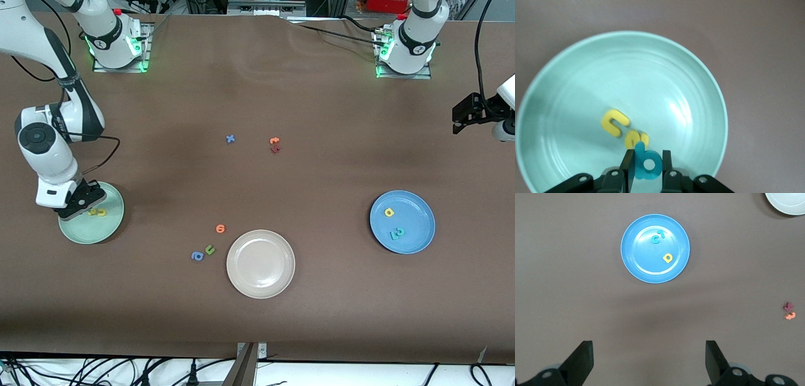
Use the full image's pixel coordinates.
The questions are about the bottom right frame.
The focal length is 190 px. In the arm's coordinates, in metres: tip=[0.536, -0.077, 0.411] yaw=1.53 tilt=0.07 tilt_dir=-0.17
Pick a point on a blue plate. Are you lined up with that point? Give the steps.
Blue plate: pixel (646, 263)
Going straight down, the gripper lands at: (659, 271)
Gap right in the picture ≈ -0.040 m
Gap up in the picture ≈ 0.025 m
Picture right, in the arm's axes = (cos(yaw), sin(yaw)) = (cos(1.53), sin(1.53)) = (0.041, 0.999)
Picture up, in the arm's axes = (-sin(yaw), cos(yaw)) = (-0.999, 0.041)
Move = gap right * picture right + gap up * picture up = -0.040 * (0.041, 0.999) + 0.025 * (-0.999, 0.041) = (-0.027, -0.039) m
New position = tip + move = (0.536, -0.077) + (-0.027, -0.039) = (0.509, -0.116) m
Length of the move = sqrt((-0.027)^2 + (-0.039)^2) = 0.047 m
Lined up (within 0.02 m)? 0.047 >= 0.02, so no
